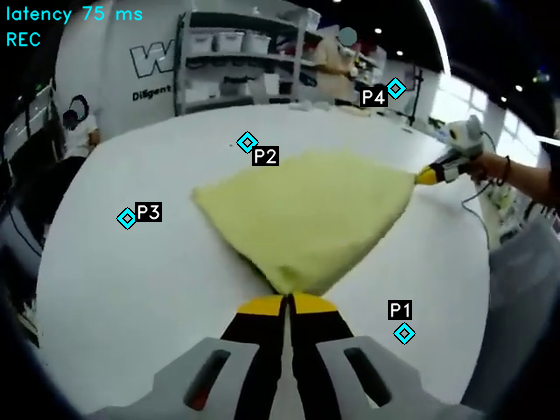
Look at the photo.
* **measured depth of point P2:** 42.1 centimeters.
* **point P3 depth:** 19.5 centimeters.
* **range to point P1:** 11.5 centimeters.
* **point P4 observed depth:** 401.4 centimeters.
